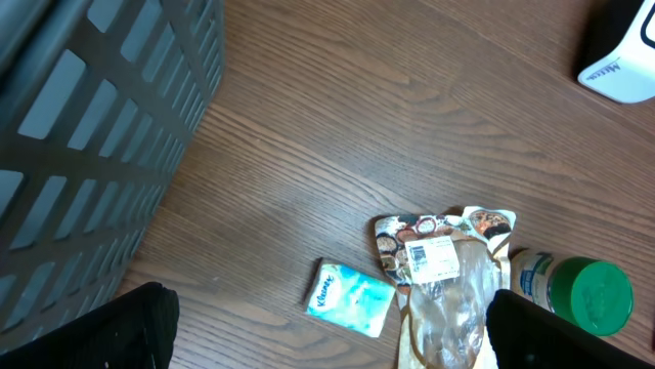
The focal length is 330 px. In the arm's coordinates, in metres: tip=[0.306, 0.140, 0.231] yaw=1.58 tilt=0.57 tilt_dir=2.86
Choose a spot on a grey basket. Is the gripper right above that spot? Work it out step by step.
Grey basket: at (113, 62)
Where the gripper would land: (284, 238)
Error right in the picture ≈ -0.075 m
Error up in the picture ≈ 0.081 m
Picture right, in the arm's axes = (cos(yaw), sin(yaw)) = (cos(1.58), sin(1.58)) = (-0.009, 1.000)
Picture up, in the arm's axes = (-sin(yaw), cos(yaw)) = (-1.000, -0.009)
Move = error right × picture right + error up × picture up = -0.075 × (-0.009, 1.000) + 0.081 × (-1.000, -0.009) = (-0.080, -0.076) m
Goal = tip + move = (0.306, 0.140) + (-0.080, -0.076) = (0.226, 0.064) m
Distance to move = √((-0.080)² + (-0.076)²) = 0.110 m
Lined up (within 0.02 m)? 0.110 ≥ 0.02, so no
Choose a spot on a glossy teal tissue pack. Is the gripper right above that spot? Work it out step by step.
Glossy teal tissue pack: at (349, 297)
Where the gripper would land: (284, 238)
Error right in the picture ≈ 0.060 m
Error up in the picture ≈ -0.053 m
Picture right, in the arm's axes = (cos(yaw), sin(yaw)) = (cos(1.58), sin(1.58)) = (-0.009, 1.000)
Picture up, in the arm's axes = (-sin(yaw), cos(yaw)) = (-1.000, -0.009)
Move = error right × picture right + error up × picture up = 0.060 × (-0.009, 1.000) + (-0.053) × (-1.000, -0.009) = (0.052, 0.060) m
Goal = tip + move = (0.306, 0.140) + (0.052, 0.060) = (0.358, 0.200) m
Distance to move = √(0.052² + 0.060²) = 0.079 m
Lined up (within 0.02 m)? 0.079 ≥ 0.02, so no
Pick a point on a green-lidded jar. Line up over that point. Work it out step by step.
Green-lidded jar: at (578, 286)
Where the gripper would land: (284, 238)
Error right in the picture ≈ 0.252 m
Error up in the picture ≈ -0.037 m
Picture right, in the arm's axes = (cos(yaw), sin(yaw)) = (cos(1.58), sin(1.58)) = (-0.009, 1.000)
Picture up, in the arm's axes = (-sin(yaw), cos(yaw)) = (-1.000, -0.009)
Move = error right × picture right + error up × picture up = 0.252 × (-0.009, 1.000) + (-0.037) × (-1.000, -0.009) = (0.035, 0.252) m
Goal = tip + move = (0.306, 0.140) + (0.035, 0.252) = (0.341, 0.392) m
Distance to move = √(0.035² + 0.252²) = 0.254 m
Lined up before the move (within 0.02 m)? 0.254 ≥ 0.02, so no
